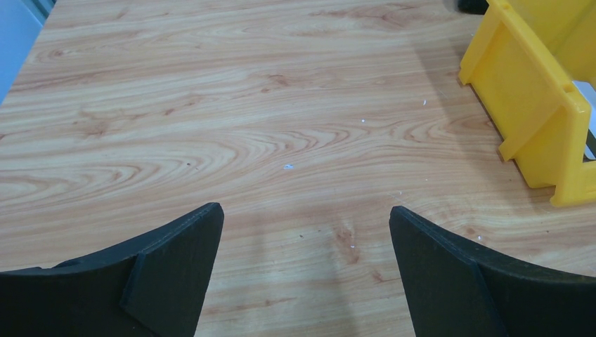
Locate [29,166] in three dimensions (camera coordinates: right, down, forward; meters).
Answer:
(-0.244, -0.005, 0.266)

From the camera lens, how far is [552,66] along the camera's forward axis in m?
0.193

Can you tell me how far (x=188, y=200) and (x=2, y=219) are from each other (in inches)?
5.87

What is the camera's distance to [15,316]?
0.050 m

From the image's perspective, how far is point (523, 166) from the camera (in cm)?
23.3

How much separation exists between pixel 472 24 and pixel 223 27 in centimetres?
29.1

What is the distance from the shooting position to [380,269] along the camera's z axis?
0.208 meters

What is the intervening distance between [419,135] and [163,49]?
294 mm

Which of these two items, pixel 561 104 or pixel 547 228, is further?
pixel 547 228

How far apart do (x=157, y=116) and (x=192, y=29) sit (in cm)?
13.8

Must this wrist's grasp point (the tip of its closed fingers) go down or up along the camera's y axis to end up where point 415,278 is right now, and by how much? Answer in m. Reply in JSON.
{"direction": "down", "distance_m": 0.022}

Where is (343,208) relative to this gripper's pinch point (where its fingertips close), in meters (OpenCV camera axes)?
(0.031, 0.009, 0.083)

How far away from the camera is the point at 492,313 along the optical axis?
6.8 cm

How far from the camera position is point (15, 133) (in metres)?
0.287

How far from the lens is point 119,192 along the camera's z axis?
0.815 feet

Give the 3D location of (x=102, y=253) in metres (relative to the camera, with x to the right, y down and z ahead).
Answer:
(-0.057, 0.023, 0.086)

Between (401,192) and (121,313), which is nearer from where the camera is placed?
(121,313)

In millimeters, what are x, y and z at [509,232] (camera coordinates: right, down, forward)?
(149, 44, 217)

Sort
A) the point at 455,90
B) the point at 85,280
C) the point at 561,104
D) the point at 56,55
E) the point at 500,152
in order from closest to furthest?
1. the point at 85,280
2. the point at 561,104
3. the point at 500,152
4. the point at 455,90
5. the point at 56,55

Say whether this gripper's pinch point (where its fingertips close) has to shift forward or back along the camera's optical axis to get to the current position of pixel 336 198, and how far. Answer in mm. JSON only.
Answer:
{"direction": "forward", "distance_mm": 88}

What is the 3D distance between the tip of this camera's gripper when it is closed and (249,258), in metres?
0.087

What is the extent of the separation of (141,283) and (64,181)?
0.238 metres

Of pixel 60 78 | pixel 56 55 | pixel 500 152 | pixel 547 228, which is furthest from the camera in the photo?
pixel 56 55

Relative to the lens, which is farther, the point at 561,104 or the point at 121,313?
the point at 561,104

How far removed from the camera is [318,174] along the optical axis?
250mm

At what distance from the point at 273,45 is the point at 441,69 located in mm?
181

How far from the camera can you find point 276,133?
27.4 centimetres
